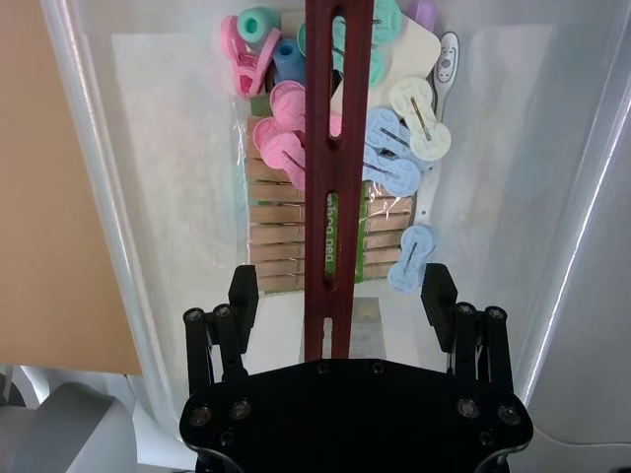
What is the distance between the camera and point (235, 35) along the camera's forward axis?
0.812 ft

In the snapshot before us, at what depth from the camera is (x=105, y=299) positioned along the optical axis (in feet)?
1.42

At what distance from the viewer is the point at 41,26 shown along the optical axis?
0.994ft

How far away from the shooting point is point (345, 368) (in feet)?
0.40

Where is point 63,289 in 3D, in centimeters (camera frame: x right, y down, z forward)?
(-28.1, 5.9, 43.1)

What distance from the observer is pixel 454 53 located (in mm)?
248

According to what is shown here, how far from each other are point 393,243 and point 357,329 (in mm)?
75

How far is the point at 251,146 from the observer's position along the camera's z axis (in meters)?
0.27

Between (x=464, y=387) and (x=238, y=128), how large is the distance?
0.774 ft

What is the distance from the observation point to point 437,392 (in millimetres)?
113

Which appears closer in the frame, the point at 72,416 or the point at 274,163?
the point at 274,163

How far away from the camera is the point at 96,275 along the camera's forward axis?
418mm

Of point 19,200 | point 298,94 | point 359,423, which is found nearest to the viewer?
point 359,423

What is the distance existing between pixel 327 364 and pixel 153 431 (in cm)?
63.3

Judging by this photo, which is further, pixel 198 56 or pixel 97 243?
pixel 97 243

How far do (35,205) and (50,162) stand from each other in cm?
5.6

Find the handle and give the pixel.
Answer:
(330, 148)

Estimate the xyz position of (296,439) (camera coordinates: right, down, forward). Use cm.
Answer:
(-0.5, 5.4, 10.2)
